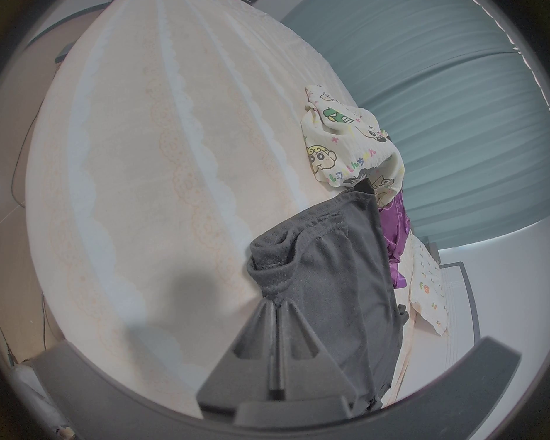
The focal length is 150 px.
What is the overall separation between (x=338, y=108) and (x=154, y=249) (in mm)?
304

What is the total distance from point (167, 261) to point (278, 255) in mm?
69

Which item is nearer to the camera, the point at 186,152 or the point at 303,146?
the point at 186,152

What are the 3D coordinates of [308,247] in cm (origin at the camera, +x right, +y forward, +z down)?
(2.9, 13.1, 2.4)

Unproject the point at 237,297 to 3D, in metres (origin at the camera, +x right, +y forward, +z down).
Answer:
(-0.024, 0.088, 0.048)

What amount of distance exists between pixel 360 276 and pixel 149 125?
28.8 cm

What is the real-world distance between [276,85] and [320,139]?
0.403ft

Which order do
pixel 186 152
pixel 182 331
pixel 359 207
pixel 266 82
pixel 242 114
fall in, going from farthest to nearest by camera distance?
pixel 359 207 → pixel 266 82 → pixel 242 114 → pixel 186 152 → pixel 182 331

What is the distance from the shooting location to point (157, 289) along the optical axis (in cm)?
6.1

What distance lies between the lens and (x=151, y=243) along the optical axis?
0.065 m

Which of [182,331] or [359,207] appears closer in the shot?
[182,331]

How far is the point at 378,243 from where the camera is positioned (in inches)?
10.41

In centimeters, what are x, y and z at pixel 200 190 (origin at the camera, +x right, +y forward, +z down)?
(-4.7, 9.0, -1.9)

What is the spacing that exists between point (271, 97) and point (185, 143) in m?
0.151

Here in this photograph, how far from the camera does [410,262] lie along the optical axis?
685mm

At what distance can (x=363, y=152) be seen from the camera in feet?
0.523

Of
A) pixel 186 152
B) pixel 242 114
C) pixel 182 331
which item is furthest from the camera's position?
pixel 242 114

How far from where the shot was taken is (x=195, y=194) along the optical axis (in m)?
0.086

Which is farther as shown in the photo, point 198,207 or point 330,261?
point 330,261

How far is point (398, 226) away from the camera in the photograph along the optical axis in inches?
10.95

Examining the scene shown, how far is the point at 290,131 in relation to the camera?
0.174m

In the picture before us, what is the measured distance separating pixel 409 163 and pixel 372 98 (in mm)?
709

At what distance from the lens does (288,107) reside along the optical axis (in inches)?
7.45
